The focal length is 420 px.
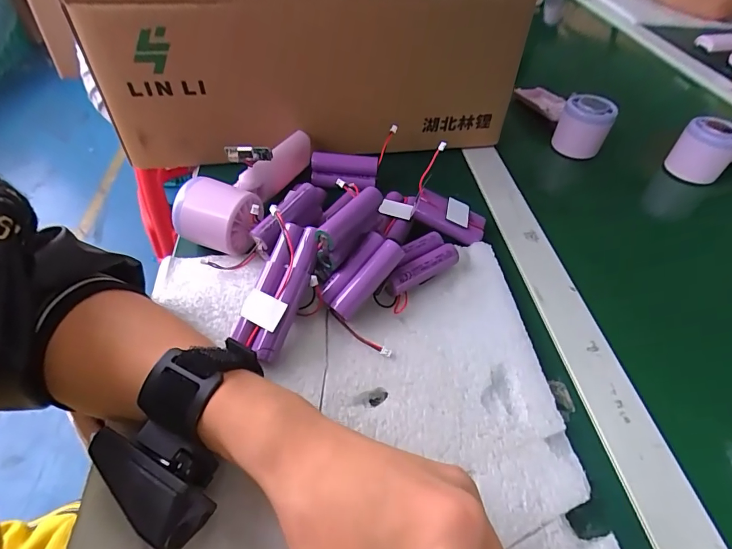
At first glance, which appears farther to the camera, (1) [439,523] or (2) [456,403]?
(2) [456,403]

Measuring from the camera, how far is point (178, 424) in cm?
20.8

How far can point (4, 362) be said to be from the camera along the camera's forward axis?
0.224 m

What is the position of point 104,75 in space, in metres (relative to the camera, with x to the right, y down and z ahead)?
(-0.234, -0.179, 0.378)

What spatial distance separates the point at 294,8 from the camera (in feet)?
1.077

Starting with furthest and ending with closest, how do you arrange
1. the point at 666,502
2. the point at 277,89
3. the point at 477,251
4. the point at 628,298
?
the point at 628,298 → the point at 277,89 → the point at 477,251 → the point at 666,502

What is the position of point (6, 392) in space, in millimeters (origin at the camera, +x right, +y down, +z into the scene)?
(-210, 69, 245)

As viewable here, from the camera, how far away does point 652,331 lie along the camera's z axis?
63.7cm

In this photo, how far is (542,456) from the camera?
253 millimetres

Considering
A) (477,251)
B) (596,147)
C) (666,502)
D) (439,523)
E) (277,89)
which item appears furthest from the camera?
(596,147)

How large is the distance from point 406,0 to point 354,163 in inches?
5.75

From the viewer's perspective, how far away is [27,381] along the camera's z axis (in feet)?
0.789

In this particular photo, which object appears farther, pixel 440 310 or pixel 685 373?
pixel 685 373

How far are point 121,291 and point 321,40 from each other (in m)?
0.254

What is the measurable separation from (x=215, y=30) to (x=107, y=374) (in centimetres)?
30.4

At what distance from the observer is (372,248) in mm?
317

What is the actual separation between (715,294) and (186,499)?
684 mm

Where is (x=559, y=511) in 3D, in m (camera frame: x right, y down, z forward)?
(0.105, 0.130, 0.233)

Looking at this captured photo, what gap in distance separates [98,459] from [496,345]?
0.822 feet

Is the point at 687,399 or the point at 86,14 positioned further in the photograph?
the point at 687,399

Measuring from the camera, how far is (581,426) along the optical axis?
10.96 inches

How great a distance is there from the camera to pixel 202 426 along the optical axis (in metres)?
0.200

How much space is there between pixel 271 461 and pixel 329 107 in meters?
0.375
